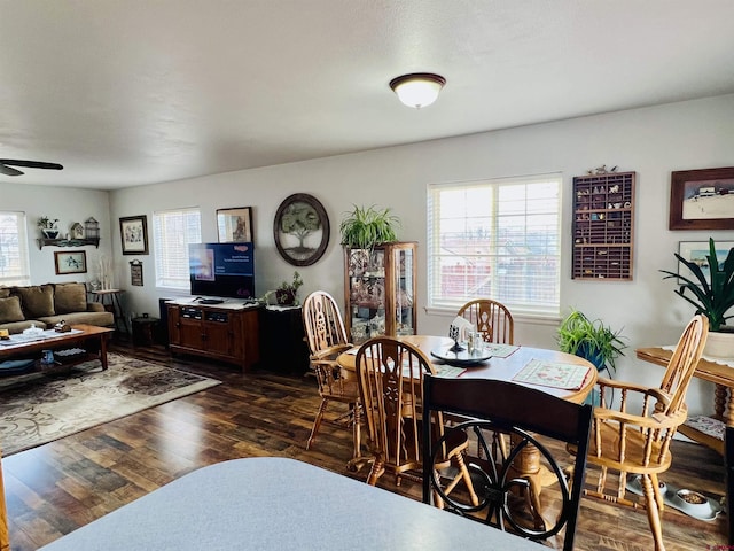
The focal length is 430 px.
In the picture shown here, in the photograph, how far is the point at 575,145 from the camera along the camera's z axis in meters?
3.42

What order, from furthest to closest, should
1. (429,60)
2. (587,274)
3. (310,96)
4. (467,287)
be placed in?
(467,287)
(587,274)
(310,96)
(429,60)

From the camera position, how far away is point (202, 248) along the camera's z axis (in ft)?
18.8

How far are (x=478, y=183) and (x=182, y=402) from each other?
3.45 m

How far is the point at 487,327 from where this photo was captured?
3.23 metres

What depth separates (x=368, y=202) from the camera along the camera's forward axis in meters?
4.55

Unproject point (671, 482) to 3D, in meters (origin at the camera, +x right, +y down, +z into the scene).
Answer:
(1.85, 1.26, 2.61)

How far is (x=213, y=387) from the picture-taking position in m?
4.50

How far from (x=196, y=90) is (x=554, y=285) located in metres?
3.10

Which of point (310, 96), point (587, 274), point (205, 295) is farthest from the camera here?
point (205, 295)

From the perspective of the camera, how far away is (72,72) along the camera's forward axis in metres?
2.36

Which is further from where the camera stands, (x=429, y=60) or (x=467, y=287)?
(x=467, y=287)

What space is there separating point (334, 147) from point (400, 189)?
797 millimetres

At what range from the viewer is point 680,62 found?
236 cm

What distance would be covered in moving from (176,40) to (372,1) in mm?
971

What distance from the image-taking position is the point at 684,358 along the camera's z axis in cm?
205

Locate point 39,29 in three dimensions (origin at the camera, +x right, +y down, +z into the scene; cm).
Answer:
(-143, -107, 187)

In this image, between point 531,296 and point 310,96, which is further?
point 531,296

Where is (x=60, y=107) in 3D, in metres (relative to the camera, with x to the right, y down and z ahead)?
(-2.10, -1.15, 2.94)

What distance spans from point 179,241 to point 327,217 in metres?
2.93

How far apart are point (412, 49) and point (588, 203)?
6.71 feet

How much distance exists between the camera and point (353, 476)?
268 centimetres
